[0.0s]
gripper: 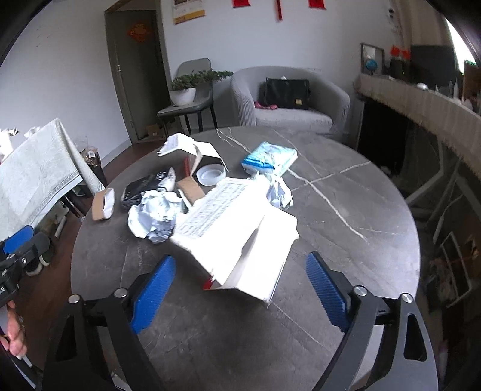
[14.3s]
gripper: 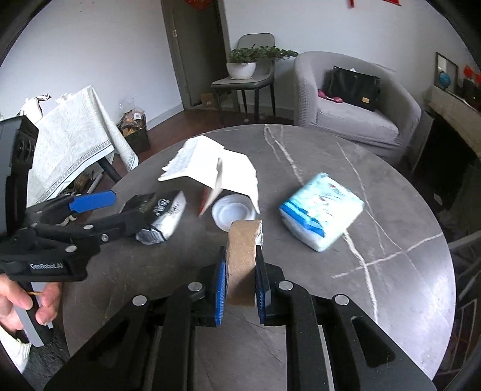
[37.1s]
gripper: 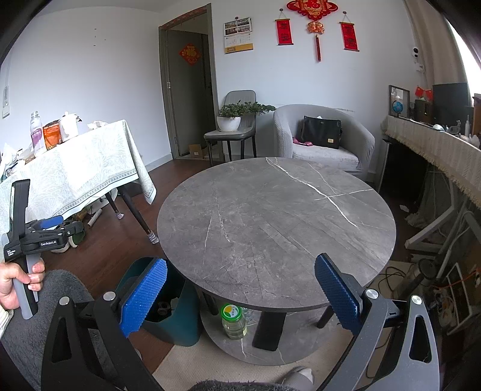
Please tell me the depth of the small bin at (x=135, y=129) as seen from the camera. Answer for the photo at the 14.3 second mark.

135.5cm.

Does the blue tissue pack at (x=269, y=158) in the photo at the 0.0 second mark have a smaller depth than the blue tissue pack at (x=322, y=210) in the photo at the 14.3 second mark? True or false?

False.

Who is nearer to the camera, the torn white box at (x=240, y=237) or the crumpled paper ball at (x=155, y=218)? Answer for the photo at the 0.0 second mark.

The torn white box.

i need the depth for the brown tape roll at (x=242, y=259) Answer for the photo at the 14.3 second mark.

10.5cm.

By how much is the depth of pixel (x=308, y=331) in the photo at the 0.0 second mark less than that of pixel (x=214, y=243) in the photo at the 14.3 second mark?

6.3cm.

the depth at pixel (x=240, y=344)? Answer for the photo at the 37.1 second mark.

42.1cm.

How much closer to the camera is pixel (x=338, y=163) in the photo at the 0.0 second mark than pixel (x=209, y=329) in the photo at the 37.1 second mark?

20.9cm.

